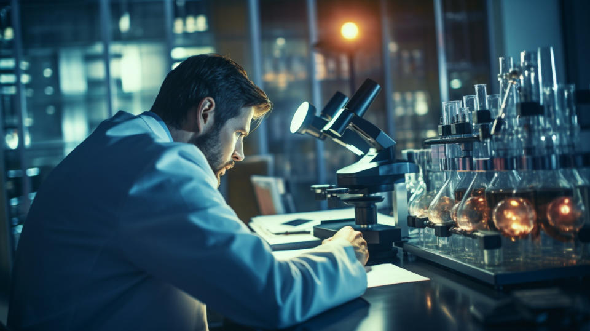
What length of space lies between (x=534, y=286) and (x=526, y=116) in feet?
1.11

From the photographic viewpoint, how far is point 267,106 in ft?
4.56

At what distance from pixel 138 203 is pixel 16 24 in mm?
5019

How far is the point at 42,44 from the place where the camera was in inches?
196

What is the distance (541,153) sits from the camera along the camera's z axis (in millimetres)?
926

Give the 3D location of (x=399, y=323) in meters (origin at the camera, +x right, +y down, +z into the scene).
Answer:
(0.17, 0.26, 0.76)

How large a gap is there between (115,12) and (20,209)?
2.36 metres

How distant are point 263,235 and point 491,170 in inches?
34.4

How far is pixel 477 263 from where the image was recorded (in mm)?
968

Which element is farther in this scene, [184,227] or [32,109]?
[32,109]

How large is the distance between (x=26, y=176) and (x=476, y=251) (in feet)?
16.4

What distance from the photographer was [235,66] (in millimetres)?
1279

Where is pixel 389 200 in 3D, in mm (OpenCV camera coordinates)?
(468, 171, 2250)

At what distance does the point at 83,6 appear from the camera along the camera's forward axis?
16.5ft

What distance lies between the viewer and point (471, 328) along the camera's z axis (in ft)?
2.33

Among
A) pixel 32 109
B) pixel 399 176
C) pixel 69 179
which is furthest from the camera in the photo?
pixel 32 109

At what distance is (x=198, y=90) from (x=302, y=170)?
4202 mm

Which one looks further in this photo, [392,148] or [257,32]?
[257,32]

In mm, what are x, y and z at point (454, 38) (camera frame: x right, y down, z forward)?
(1916, -1524, 5484)

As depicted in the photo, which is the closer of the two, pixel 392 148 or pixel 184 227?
pixel 184 227

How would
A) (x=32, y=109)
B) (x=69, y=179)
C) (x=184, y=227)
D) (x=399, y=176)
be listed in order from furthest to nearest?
(x=32, y=109) → (x=399, y=176) → (x=69, y=179) → (x=184, y=227)

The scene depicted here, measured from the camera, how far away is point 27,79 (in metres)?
4.93

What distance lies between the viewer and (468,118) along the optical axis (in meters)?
1.12
